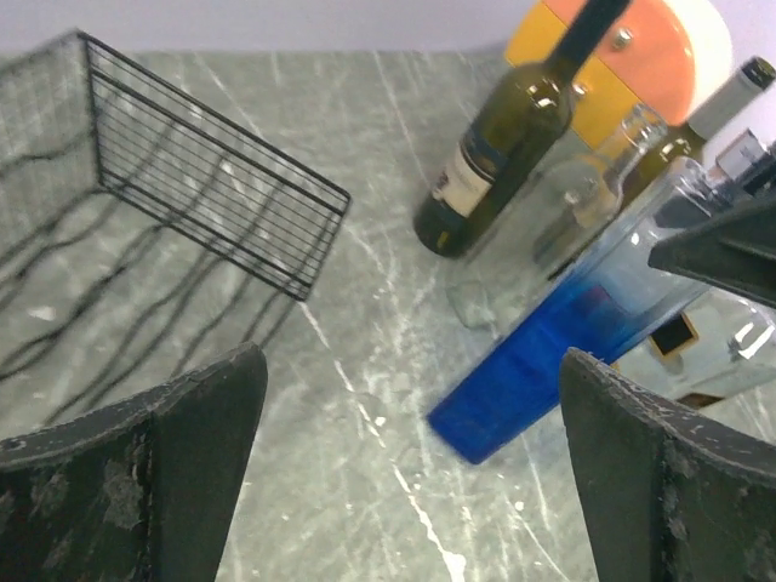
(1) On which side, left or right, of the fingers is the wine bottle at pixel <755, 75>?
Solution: right
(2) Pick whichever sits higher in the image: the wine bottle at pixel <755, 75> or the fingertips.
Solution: the wine bottle at pixel <755, 75>
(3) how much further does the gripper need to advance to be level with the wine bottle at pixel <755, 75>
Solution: approx. 325 millimeters
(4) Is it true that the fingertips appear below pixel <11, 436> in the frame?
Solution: no
